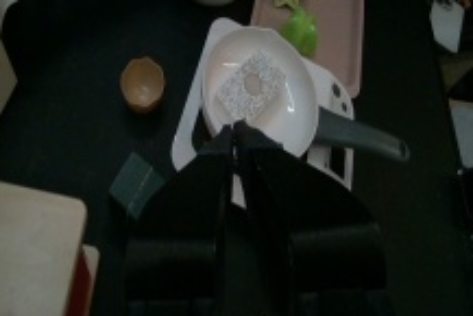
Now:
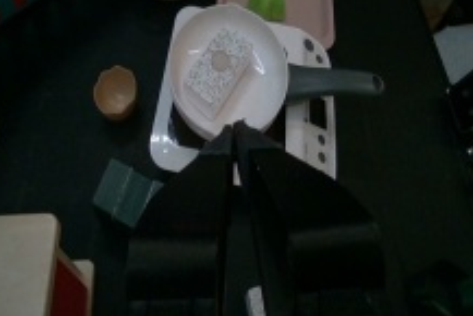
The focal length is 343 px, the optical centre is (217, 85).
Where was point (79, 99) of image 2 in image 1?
[103, 79]
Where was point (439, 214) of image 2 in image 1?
[438, 293]
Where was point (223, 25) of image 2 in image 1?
[260, 48]
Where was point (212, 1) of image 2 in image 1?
[247, 17]
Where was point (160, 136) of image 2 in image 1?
[183, 141]
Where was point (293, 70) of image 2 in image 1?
[322, 113]
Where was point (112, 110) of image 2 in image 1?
[136, 101]
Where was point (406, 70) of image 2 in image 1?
[423, 141]
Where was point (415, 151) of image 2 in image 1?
[422, 223]
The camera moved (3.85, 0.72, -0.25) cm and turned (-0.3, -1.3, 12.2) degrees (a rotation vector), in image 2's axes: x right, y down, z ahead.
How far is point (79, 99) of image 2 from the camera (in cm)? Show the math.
In image 1: (103, 79)
Lens distortion: small
With the camera's turn undone = (103, 79) rotated by (0.3, 1.3, -12.2) degrees = (113, 100)
Shift in x = 113 - 79 = 34 px
Pixels from centre = 113 - 217 = -104 px
Depth = (focal length * move right - pixels from centre * move ahead) / shift = (343 * 3.85 - (-104) * (-0.25)) / 34 = (1320.55 - 26) / 34 = 1294.55 / 34 = 38.1 cm
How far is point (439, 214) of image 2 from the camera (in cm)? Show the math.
In image 1: (438, 293)
Lens distortion: small, but non-square pixels can throw off triangulation
Depth: about 34.8 cm
